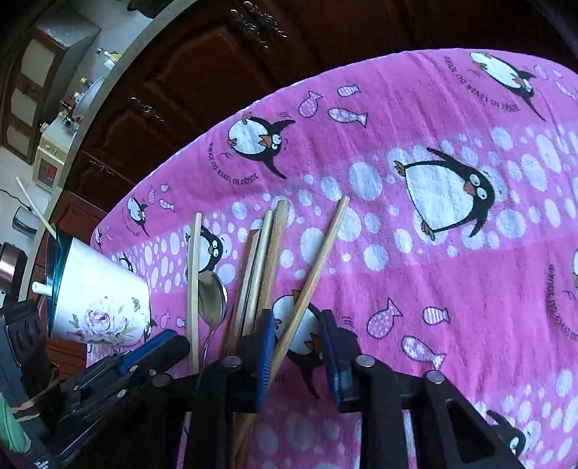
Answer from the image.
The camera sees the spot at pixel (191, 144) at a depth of 19.7cm.
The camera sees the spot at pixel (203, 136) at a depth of 18.9cm.
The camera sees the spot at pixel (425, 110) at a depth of 10.7cm.
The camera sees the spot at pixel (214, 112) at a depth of 61.6cm.
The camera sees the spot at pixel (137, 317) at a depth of 20.5cm.
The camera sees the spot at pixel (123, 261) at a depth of 29.0cm.
